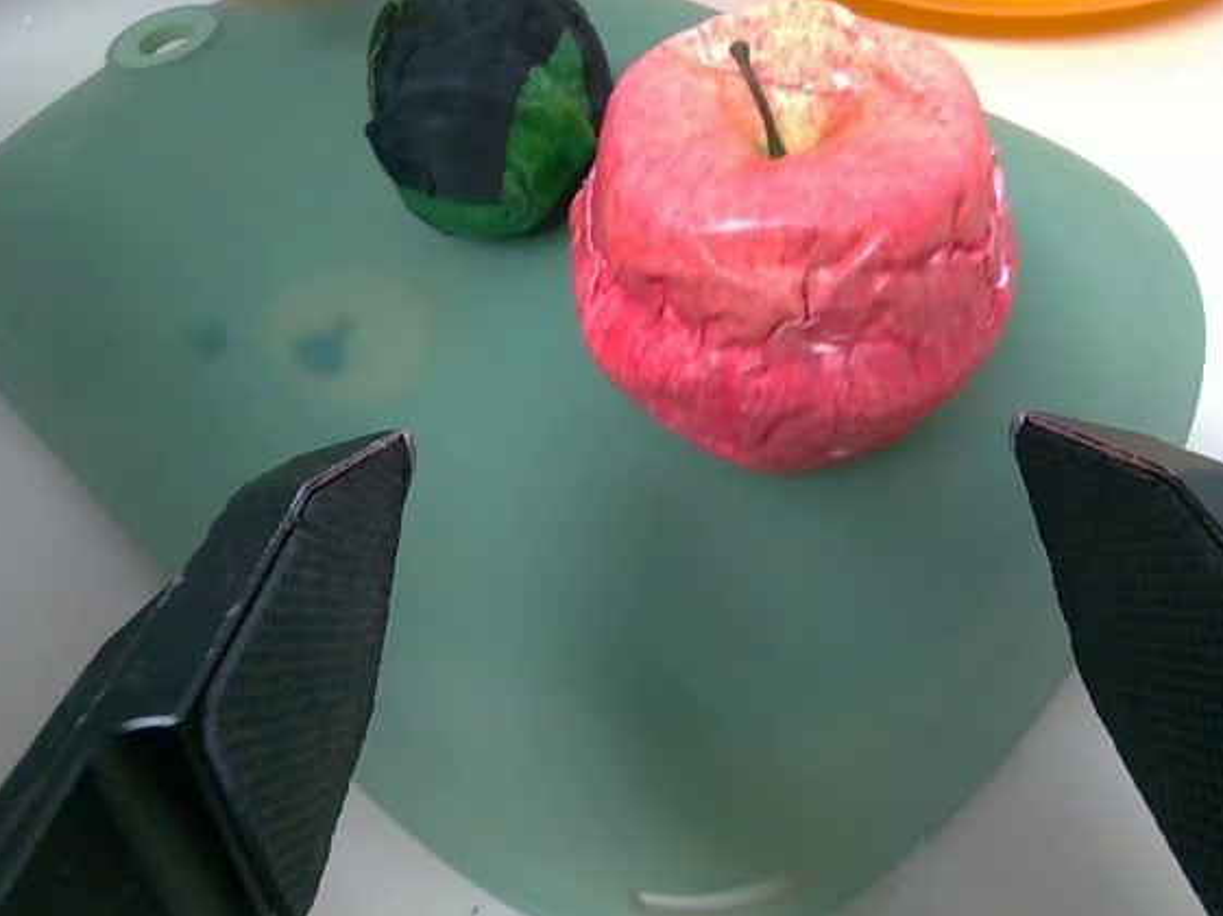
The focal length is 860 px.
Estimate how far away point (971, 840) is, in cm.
12.4
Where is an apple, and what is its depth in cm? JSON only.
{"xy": [798, 256], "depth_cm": 12.0}
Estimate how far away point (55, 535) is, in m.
0.18
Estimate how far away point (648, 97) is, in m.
0.14
